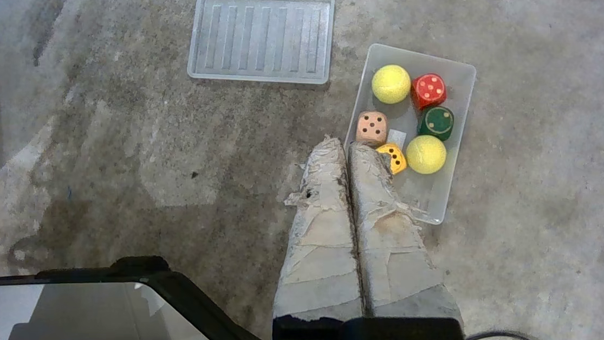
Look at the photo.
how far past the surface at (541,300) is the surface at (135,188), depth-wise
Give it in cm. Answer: 10.4
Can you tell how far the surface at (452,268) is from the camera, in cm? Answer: 59.6
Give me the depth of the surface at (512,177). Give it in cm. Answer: 60.4
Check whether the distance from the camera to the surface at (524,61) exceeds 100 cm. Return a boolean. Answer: False
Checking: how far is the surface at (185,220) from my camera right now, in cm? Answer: 65.9
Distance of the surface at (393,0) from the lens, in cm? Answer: 66.9
